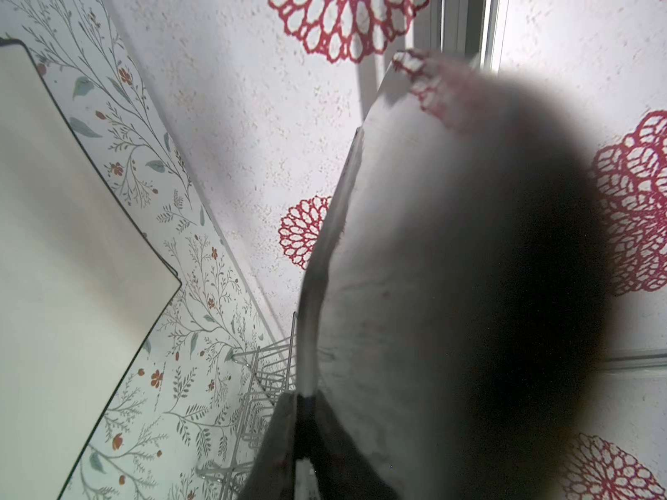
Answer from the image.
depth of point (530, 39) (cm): 36
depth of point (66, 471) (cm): 17
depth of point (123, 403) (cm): 25
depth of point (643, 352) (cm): 72
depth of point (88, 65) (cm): 26
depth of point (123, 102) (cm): 30
